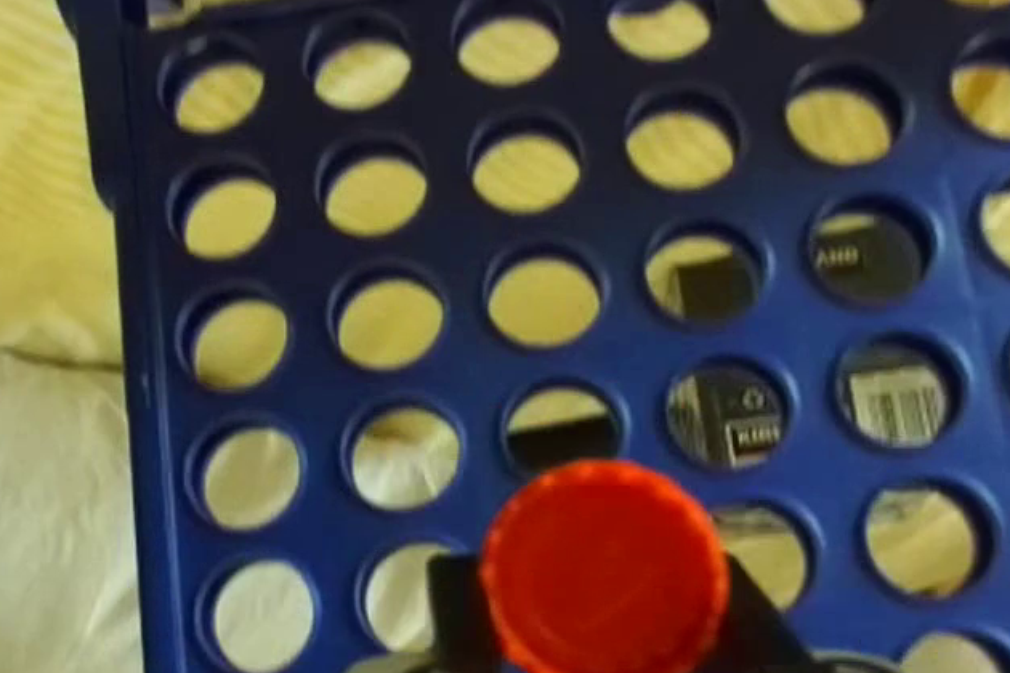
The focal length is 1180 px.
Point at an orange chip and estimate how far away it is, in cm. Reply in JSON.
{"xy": [605, 580], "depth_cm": 15.1}
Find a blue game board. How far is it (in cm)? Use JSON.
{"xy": [965, 310], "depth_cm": 24.0}
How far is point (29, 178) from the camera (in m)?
0.41
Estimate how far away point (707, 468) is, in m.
0.24
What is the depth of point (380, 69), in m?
0.27
